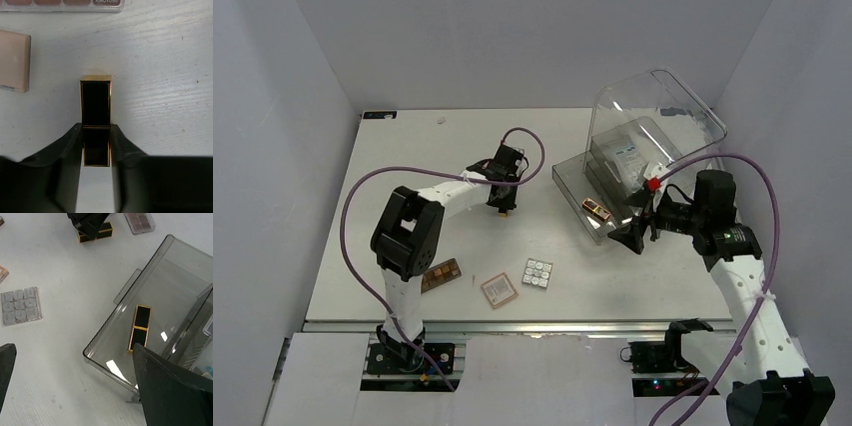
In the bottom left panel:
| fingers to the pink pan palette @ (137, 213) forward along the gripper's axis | 41.3 cm |
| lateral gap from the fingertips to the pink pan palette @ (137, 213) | right by 12.9 cm |
